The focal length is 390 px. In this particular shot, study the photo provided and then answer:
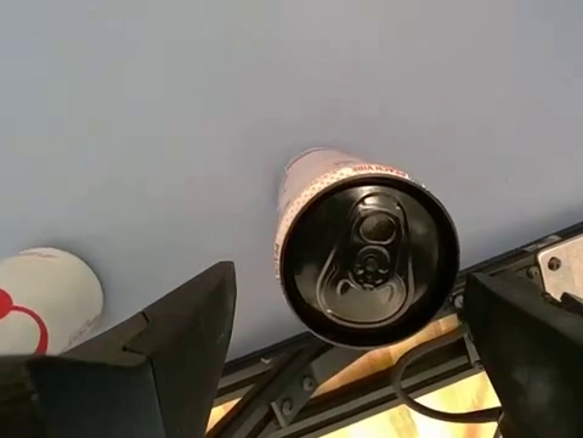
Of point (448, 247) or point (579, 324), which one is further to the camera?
point (448, 247)

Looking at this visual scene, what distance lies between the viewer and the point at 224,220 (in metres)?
0.259

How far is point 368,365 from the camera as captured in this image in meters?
0.267

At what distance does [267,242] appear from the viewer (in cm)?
26.3

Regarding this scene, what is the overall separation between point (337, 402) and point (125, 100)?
23.3 centimetres

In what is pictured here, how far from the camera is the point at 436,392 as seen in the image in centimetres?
26.8

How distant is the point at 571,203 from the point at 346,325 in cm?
23.8

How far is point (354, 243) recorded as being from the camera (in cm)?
11.2

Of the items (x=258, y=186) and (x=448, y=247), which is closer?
(x=448, y=247)

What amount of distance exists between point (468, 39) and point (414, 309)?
0.202 meters

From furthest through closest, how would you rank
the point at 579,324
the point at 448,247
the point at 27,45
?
the point at 27,45 > the point at 448,247 > the point at 579,324

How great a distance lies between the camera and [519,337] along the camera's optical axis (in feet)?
0.261

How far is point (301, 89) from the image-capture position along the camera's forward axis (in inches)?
9.62

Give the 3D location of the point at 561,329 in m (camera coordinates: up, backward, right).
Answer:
(-0.020, -0.068, 0.050)

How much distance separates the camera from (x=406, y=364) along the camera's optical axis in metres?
0.262

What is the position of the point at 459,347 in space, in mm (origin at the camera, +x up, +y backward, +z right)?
(-88, -261, 116)

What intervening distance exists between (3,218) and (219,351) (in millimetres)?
229
